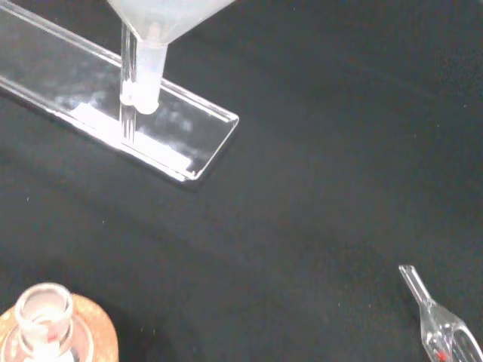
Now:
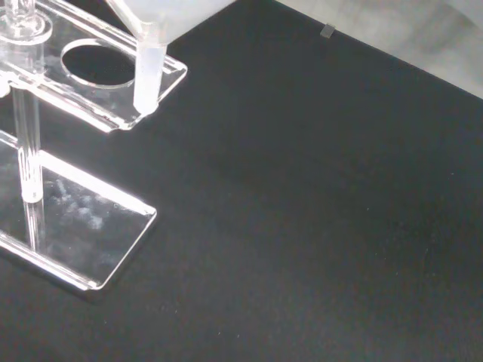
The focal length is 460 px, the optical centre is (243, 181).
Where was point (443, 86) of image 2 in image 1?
out of view
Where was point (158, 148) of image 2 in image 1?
[235, 65]
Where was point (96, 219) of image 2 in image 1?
[186, 121]
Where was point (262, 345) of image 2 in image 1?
[345, 235]
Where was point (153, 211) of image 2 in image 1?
[235, 118]
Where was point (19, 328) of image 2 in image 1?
[129, 207]
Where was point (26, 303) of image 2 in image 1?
[132, 188]
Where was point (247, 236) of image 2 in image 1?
[324, 143]
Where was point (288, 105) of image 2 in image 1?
[357, 29]
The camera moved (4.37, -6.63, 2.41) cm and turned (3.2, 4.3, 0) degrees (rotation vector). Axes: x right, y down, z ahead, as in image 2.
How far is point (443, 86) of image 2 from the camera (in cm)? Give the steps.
Same point in image 1: out of view, so can't triangulate
Depth ≈ 77.1 cm
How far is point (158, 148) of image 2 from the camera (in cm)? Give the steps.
Same point in image 1: (235, 65)
Lens distortion: small
Without the rotation = (235, 65) rotated by (-3.2, -4.3, 0) degrees = (201, 92)
Parallax in y = 92 - 148 = -56 px
Pixels from centre = 92 - 181 = -89 px
Depth = (focal length * move down - pixels from centre * move ahead) / parallax = (460 * (-6.63) - (-89) * 2.41) / (-56) = (-3049.8 - (-214.49)) / (-56) = -2835.31 / (-56) = 50.6 cm
